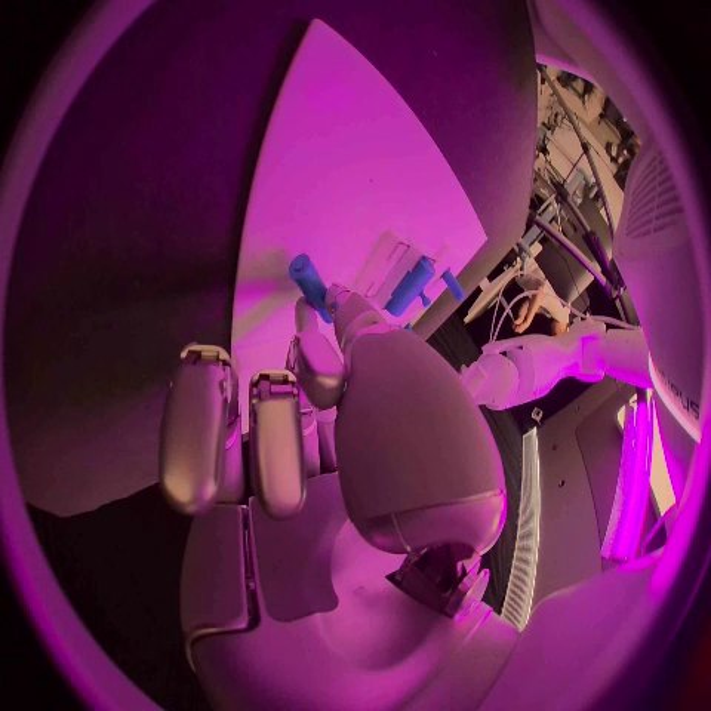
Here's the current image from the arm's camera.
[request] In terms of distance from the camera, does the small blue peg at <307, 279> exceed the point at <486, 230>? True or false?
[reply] False
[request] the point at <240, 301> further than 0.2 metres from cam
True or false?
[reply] False
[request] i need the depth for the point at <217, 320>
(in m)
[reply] 0.117 metres
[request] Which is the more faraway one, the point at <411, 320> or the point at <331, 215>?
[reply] The point at <411, 320>
